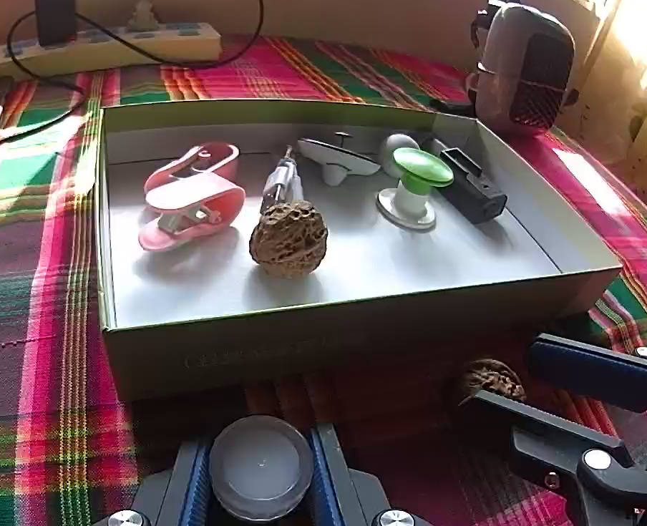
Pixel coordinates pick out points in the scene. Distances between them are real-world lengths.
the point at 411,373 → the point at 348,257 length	6.1 cm
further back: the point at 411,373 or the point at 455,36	the point at 455,36
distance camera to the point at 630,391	12.1 cm
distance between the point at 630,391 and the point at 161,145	23.8 cm
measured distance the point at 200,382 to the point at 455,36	63.4 cm
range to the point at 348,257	19.7 cm
